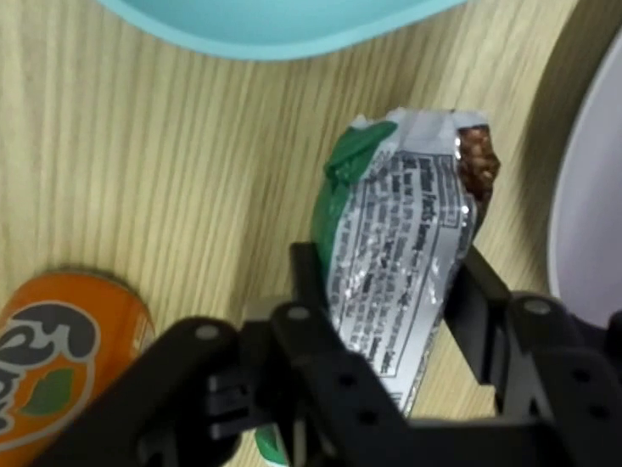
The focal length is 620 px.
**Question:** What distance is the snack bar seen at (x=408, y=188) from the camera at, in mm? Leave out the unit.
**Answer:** 151

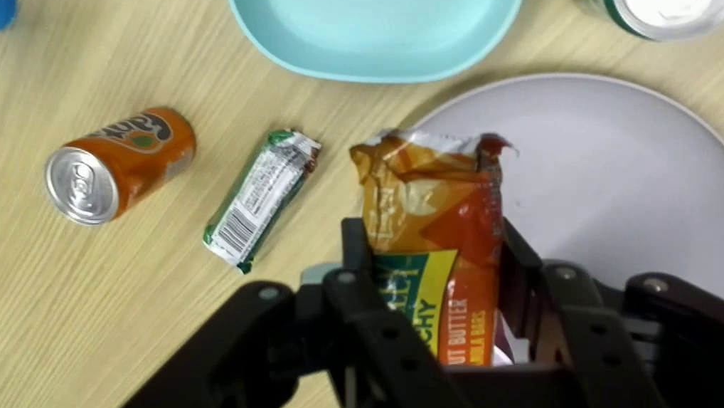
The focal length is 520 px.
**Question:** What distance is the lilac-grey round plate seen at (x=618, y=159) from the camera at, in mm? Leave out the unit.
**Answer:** 353

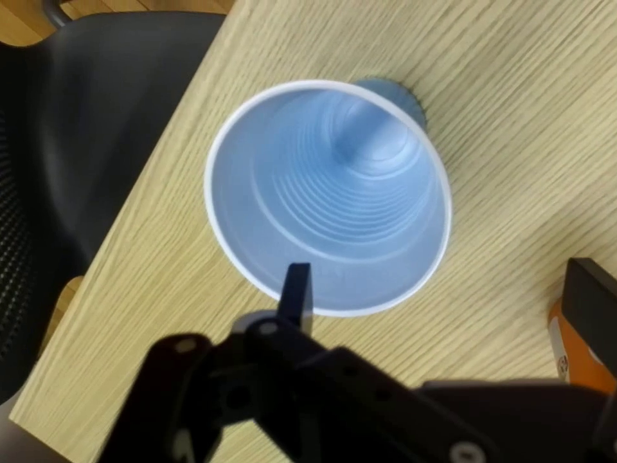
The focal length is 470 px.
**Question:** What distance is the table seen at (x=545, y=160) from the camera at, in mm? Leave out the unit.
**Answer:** 250

